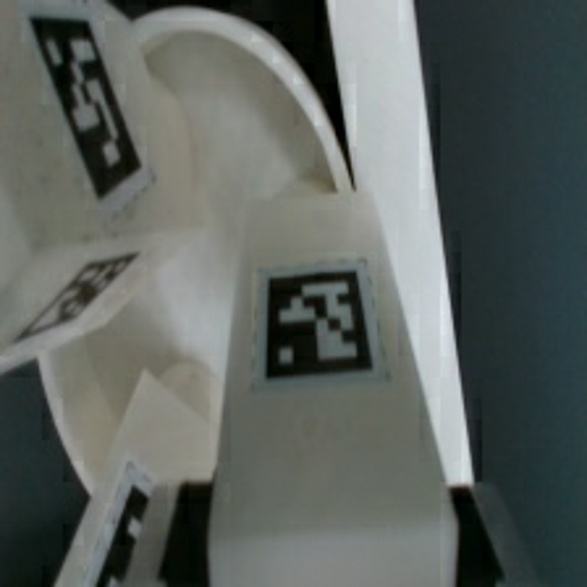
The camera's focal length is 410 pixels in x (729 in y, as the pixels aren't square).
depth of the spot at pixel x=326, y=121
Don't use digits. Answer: Five inches.
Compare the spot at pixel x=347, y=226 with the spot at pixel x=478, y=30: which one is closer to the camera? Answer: The spot at pixel x=347, y=226.
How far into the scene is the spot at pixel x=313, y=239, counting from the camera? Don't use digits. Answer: Four inches.
